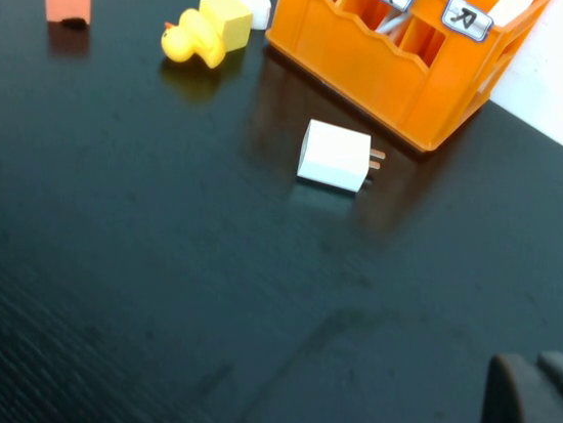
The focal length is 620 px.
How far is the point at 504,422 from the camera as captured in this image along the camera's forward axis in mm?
103

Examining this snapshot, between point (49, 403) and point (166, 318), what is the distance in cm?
8.4

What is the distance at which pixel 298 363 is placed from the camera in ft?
1.317

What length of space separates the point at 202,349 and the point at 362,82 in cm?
30.4

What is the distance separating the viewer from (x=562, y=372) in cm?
10.4

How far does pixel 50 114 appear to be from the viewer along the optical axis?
47.8 centimetres

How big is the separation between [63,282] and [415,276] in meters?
0.252

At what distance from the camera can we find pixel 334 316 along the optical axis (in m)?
0.431

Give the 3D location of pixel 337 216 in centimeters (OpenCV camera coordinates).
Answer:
(4.4, 0.4, 48.9)

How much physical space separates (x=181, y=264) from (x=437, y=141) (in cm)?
27.6

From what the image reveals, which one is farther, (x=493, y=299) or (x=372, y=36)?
(x=372, y=36)

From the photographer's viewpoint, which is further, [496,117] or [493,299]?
[496,117]

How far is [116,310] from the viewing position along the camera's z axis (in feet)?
1.283

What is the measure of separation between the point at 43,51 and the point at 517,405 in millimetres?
507

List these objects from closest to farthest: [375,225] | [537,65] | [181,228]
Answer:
1. [181,228]
2. [375,225]
3. [537,65]

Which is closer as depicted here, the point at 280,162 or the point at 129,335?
the point at 129,335

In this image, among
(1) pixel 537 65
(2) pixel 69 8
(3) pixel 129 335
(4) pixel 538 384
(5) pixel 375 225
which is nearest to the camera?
(4) pixel 538 384

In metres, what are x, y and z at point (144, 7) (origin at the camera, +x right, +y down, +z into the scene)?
(-0.127, -0.189, 0.588)

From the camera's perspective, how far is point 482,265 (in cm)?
49.8

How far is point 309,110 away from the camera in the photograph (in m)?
0.562

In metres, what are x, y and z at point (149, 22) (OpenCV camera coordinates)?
(-0.120, -0.172, 0.577)

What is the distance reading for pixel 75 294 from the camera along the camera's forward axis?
0.392 meters

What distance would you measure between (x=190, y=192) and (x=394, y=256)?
0.537ft
